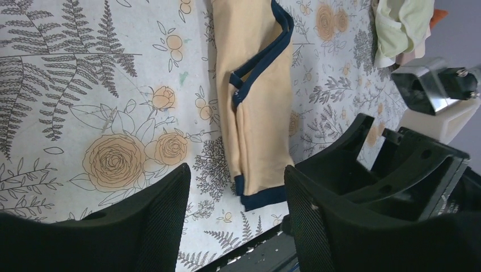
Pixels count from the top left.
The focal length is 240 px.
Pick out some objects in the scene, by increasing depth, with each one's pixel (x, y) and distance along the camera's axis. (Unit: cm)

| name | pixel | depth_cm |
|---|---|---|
| beige folded cloth | [254, 58] | 20.6 |
| light green cloth | [401, 25] | 37.7 |

